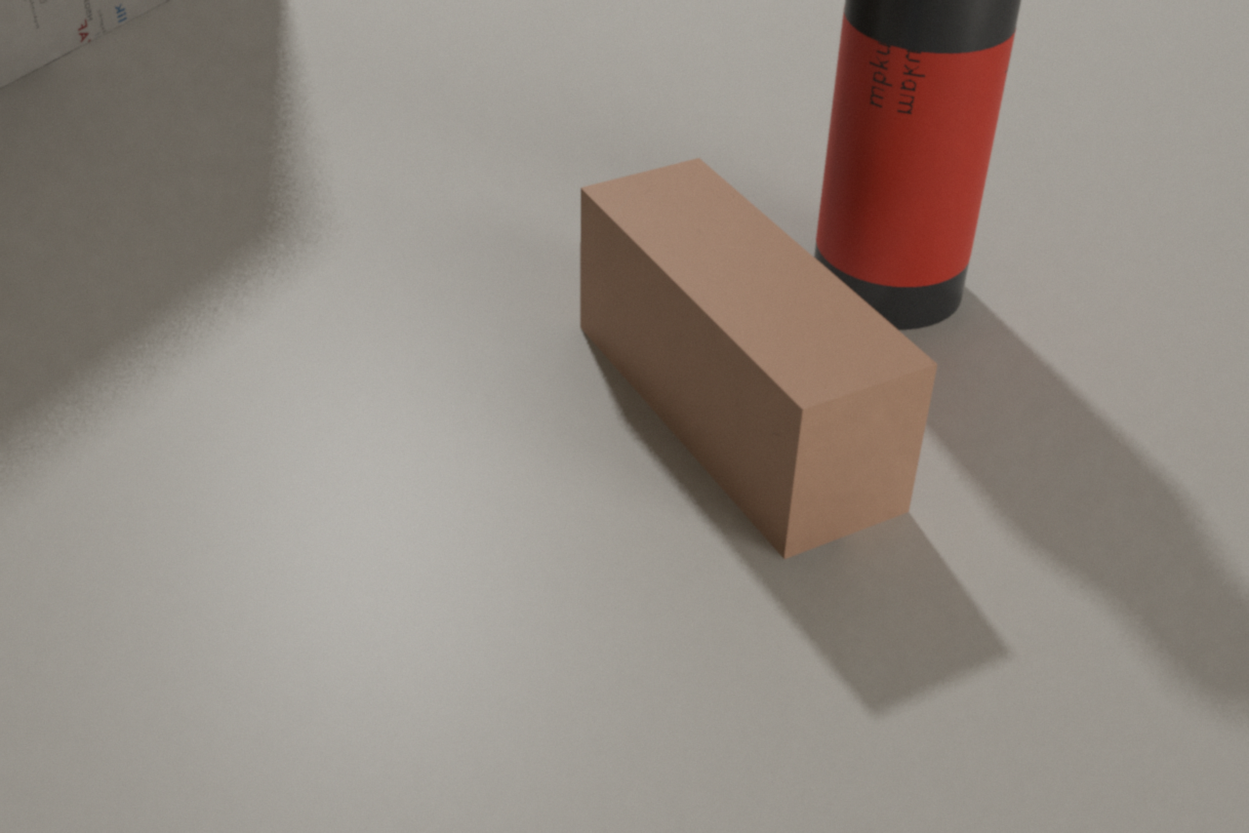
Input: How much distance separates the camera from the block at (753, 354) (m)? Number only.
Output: 0.341
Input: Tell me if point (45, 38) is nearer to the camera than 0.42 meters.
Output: no
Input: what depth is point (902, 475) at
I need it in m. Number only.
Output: 0.358
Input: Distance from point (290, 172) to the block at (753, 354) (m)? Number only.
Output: 0.216
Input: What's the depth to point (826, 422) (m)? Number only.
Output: 0.332
